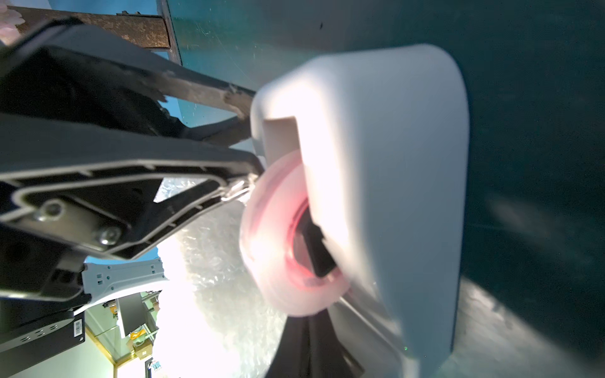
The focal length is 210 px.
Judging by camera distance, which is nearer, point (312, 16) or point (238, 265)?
point (312, 16)

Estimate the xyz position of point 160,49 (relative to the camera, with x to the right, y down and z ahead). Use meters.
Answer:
(-0.298, -0.264, 0.448)

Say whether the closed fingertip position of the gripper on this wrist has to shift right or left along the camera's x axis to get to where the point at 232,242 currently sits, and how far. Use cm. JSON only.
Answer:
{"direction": "left", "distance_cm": 4.4}

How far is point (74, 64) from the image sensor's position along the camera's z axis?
0.272ft

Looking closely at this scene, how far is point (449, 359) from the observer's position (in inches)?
3.52

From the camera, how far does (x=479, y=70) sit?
60 millimetres

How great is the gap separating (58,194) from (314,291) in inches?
3.41

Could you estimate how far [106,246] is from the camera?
85mm

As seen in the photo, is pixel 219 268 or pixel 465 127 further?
pixel 219 268

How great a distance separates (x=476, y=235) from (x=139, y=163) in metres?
0.110

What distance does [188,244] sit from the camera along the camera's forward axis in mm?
128

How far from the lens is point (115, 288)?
402 mm

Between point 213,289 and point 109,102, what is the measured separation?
4.18 inches

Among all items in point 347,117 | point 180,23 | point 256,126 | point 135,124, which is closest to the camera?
point 347,117

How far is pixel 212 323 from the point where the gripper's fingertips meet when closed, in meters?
0.071

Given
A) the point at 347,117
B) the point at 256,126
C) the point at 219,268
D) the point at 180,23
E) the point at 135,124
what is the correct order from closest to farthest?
the point at 347,117 < the point at 256,126 < the point at 135,124 < the point at 219,268 < the point at 180,23

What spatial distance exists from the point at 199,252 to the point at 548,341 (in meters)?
0.150

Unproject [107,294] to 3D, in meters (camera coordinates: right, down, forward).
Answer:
(-0.354, 0.190, 0.387)

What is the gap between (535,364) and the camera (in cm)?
6.6

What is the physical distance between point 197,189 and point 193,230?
0.184 ft

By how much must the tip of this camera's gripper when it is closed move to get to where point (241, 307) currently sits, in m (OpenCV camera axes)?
(-0.039, 0.024, 0.042)

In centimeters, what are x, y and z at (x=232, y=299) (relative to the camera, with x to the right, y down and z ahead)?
(-4.4, 6.9, 13.4)

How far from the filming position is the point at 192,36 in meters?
0.304

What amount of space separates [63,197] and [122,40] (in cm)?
6.4

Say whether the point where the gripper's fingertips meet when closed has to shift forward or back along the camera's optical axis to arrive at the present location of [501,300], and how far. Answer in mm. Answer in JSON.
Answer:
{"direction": "back", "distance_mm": 26}

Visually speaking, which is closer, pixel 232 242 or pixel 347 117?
pixel 347 117

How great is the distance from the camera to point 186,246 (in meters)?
0.128
